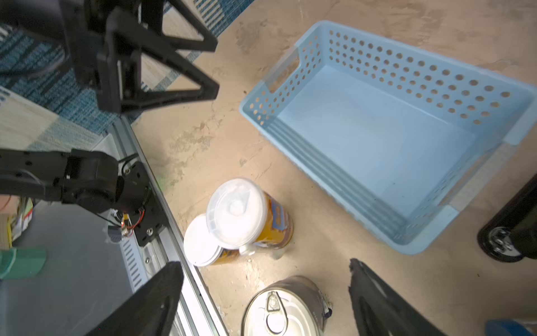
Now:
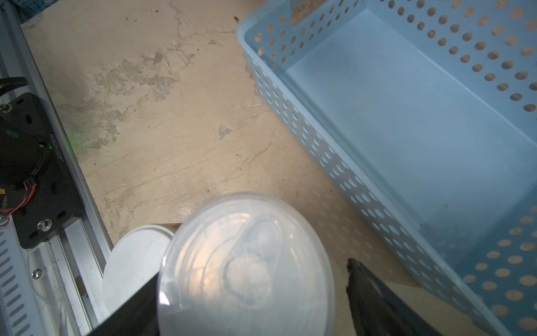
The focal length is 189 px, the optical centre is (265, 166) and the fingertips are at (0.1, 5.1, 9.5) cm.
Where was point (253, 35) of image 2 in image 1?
[248, 106]
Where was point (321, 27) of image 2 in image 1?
[293, 87]
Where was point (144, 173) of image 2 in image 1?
[199, 195]
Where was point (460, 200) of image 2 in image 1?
[403, 177]
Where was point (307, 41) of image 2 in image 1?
[286, 97]
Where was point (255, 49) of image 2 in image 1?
[251, 112]
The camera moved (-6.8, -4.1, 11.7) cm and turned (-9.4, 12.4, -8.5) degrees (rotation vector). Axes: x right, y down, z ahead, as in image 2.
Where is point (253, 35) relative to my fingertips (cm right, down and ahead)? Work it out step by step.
In image 1: (248, 106)
Lens distortion: small
Without the rotation = (248, 106) rotated by (9.4, -12.4, 8.5) degrees = (215, 61)
Shift in x = 215 - 253 = -38 px
Pixels from centre = 215 - 265 = -50 px
Depth = (focal length · move right - pixels from centre · move ahead) / shift = (189 · (-6.8) - (-50) · 11.7) / (-38) = (-1285.2 - (-585)) / (-38) = -700.2 / (-38) = 18.4 cm
Right of the camera ≈ -1.2 cm
Down from the camera ≈ -11.9 cm
Offset = (right, down, depth) - fingertips = (-1.2, -11.9, 18.4) - (0.1, 5.1, 9.5) = (-1.3, -17.0, 8.9) cm
Between the fingers? no
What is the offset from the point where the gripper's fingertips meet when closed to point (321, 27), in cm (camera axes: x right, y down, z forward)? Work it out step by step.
In image 1: (293, 87)
Lens distortion: small
Without the rotation = (293, 87) rotated by (9.4, -12.4, 8.5) degrees = (267, 52)
Shift in x = 267 - 321 = -54 px
Pixels from centre = 267 - 265 = 2 px
Depth = (focal length · move right - pixels from centre · move ahead) / shift = (189 · (-6.8) - 2 · 11.7) / (-54) = (-1285.2 - 23.4) / (-54) = -1308.6 / (-54) = 24.2 cm
Right of the camera ≈ 7.2 cm
Down from the camera ≈ -16.5 cm
Offset = (right, down, depth) - fingertips = (7.2, -16.5, 24.2) - (0.1, 5.1, 9.5) = (7.1, -21.6, 14.7) cm
Between the fingers? no
